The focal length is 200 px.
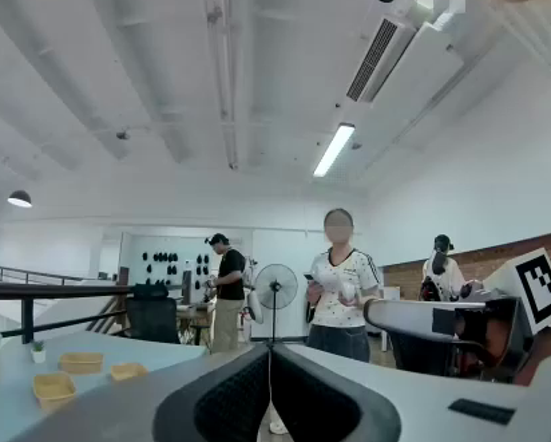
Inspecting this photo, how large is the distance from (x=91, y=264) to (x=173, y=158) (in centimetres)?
301.7

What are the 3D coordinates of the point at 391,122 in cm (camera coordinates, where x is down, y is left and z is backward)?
(-145.1, -166.5, -262.2)

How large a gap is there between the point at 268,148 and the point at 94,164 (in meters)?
3.939

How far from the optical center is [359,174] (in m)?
3.995

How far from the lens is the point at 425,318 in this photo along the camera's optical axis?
126mm

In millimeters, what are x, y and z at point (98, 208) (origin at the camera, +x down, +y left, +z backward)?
(-372, 3754, -3456)

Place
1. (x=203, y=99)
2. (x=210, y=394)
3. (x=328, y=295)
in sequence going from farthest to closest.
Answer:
(x=203, y=99), (x=328, y=295), (x=210, y=394)

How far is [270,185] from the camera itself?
13.292 feet

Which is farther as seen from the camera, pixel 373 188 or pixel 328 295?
pixel 373 188

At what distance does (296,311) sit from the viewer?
327.8cm

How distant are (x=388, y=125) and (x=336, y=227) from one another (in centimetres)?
247.4

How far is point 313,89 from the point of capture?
2.351 meters

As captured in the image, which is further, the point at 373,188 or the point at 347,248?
the point at 373,188

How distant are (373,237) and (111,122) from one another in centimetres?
537.4

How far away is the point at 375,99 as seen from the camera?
1.804 meters

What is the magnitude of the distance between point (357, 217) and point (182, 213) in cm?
355.7

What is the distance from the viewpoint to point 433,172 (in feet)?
8.686

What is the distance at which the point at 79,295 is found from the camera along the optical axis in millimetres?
909

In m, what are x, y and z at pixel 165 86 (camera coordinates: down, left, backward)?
(-1.904, 1.483, -2.348)

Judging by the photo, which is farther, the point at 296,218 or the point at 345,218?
the point at 296,218

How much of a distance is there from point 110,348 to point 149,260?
5.165 metres

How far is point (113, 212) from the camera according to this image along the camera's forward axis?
349.8 cm

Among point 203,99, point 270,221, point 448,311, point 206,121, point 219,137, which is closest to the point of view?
point 448,311
